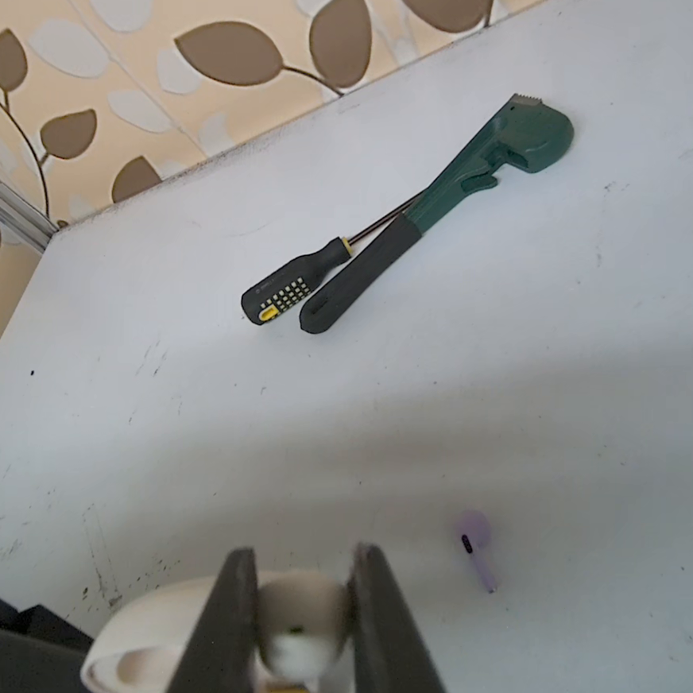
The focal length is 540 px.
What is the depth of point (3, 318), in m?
0.761
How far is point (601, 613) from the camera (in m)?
0.219
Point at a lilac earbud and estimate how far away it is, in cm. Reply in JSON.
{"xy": [472, 524], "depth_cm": 26.2}
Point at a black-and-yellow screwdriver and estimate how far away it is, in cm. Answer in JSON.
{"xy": [303, 272], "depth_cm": 40.3}
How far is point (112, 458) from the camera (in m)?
0.434
